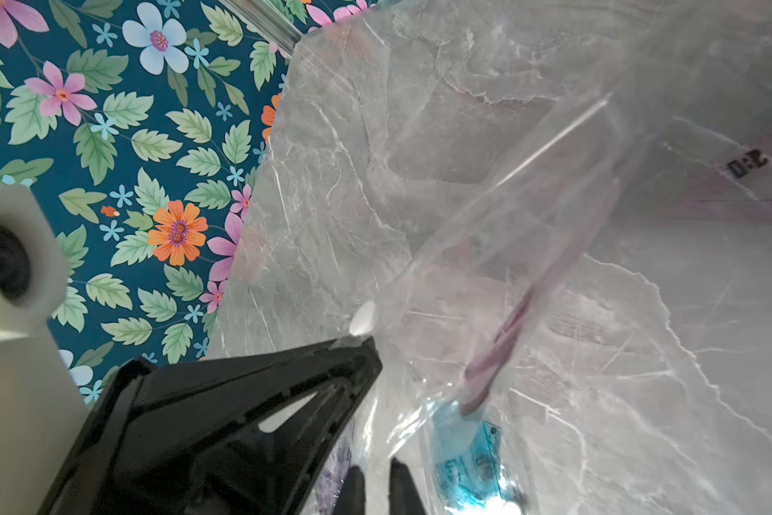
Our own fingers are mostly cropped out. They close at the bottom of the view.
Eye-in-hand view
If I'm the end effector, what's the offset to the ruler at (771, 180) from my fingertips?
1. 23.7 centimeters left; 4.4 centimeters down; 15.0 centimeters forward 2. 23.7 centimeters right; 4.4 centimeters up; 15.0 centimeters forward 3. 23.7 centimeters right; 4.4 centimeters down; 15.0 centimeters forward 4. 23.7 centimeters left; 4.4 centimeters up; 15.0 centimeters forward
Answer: 2
